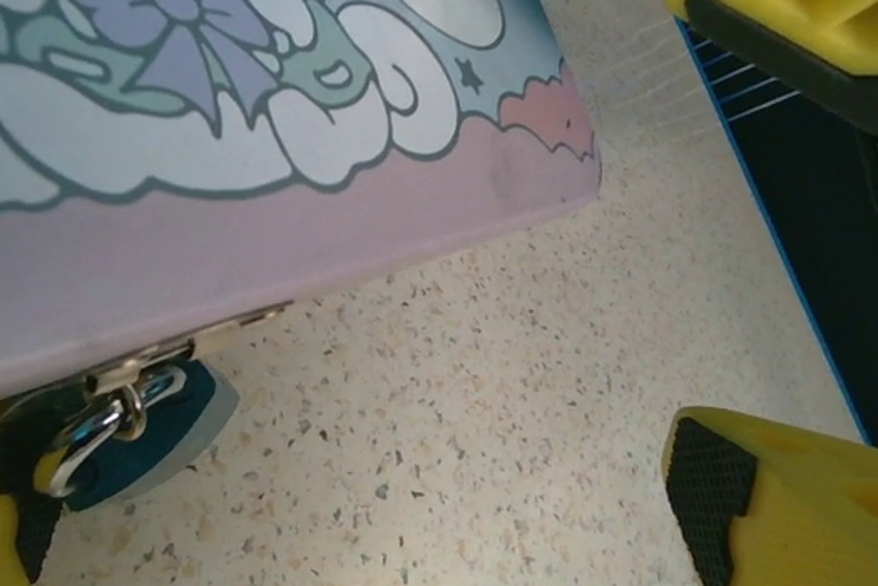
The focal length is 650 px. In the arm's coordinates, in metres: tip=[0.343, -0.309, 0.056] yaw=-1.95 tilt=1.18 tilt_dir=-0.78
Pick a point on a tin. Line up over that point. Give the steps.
Tin: pixel (153, 49)
Spot straight below the gripper: (192, 473)
Error right in the image ≈ -0.052 m
Error up in the image ≈ 0.020 m
Image right, in the arm's axes = (cos(yaw), sin(yaw)) = (cos(-1.95), sin(-1.95)) = (-0.370, -0.929)
Image up, in the arm's axes = (-sin(yaw), cos(yaw)) = (0.929, -0.370)
Move = error right × image right + error up × image up = -0.052 × (-0.370, -0.929) + 0.020 × (0.929, -0.370) = (0.038, 0.041) m
Target = tip + move = (0.343, -0.309) + (0.038, 0.041) = (0.381, -0.268) m
Length of the move = √(0.038² + 0.041²) = 0.056 m
Lined up to begin with (within 0.02 m)? 0.056 ≥ 0.02, so no
